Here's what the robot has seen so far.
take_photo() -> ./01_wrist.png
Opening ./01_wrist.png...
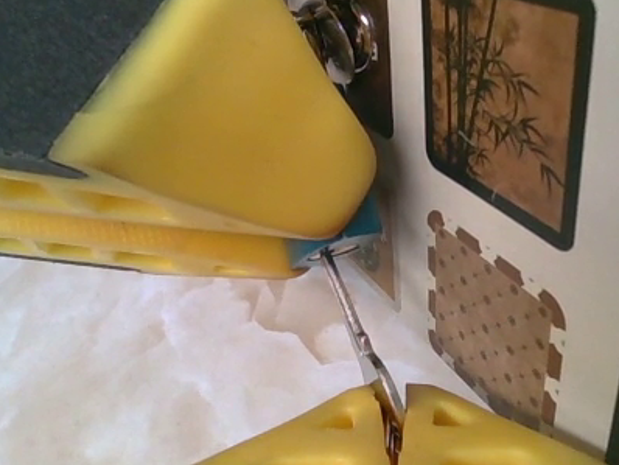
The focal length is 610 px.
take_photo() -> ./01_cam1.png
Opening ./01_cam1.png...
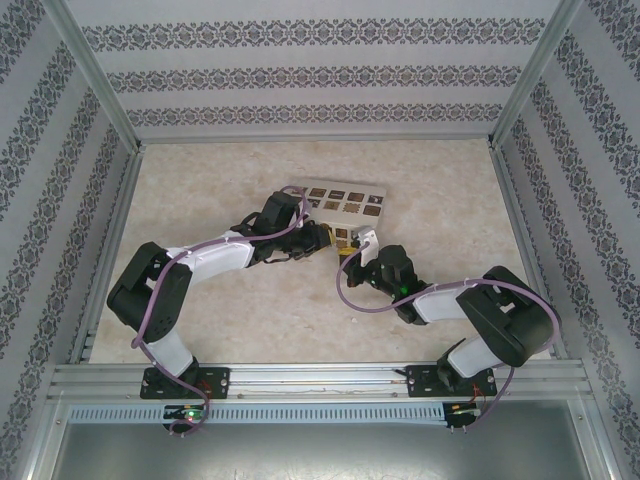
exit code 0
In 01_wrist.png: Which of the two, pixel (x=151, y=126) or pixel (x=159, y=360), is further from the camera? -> Pixel (x=159, y=360).
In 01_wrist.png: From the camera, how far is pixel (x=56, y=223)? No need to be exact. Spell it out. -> Four inches.
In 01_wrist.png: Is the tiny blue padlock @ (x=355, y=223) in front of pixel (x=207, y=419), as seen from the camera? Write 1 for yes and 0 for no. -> 1
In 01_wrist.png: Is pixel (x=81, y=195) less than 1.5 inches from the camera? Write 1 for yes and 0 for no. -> 0
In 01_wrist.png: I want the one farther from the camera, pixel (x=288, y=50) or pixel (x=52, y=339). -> Pixel (x=52, y=339).
